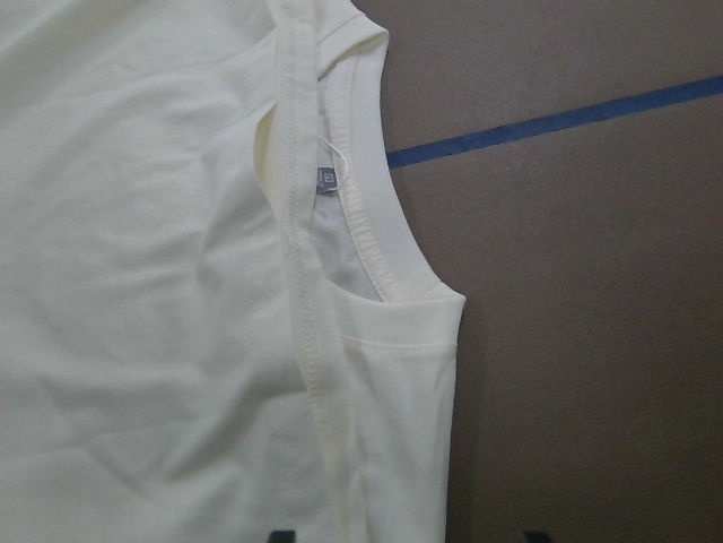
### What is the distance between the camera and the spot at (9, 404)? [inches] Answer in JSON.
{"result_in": 10.0}

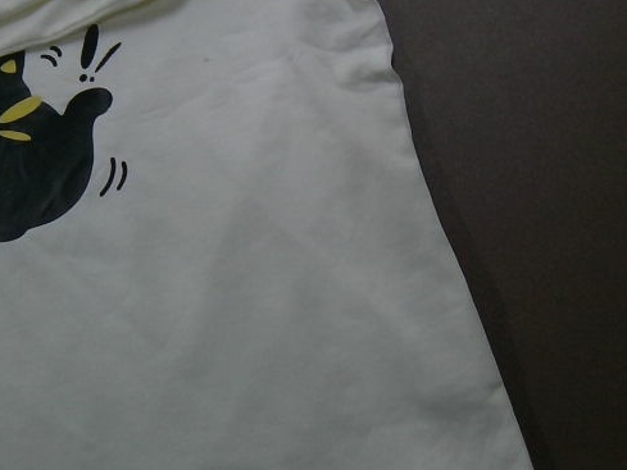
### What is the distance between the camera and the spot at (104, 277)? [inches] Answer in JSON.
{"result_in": 11.6}

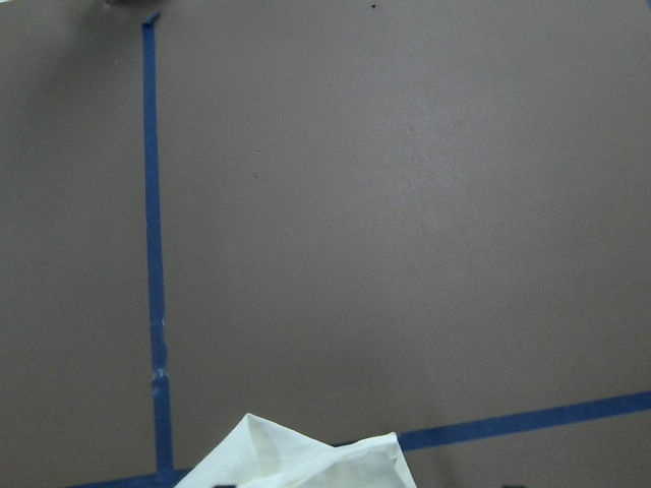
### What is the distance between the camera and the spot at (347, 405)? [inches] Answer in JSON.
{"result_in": 10.9}

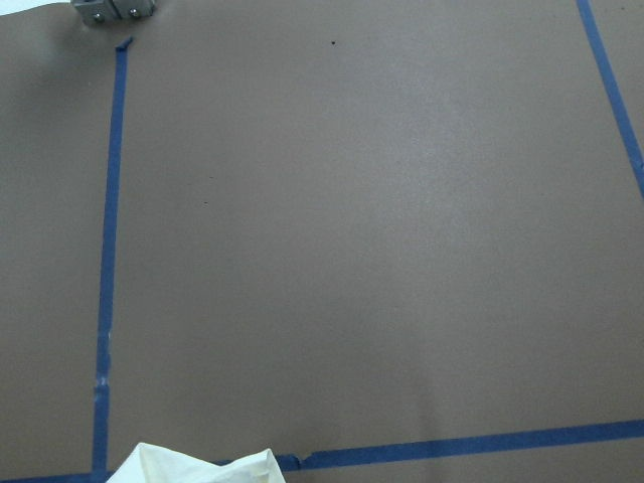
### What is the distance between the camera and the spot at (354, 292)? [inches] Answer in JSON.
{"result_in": 12.8}

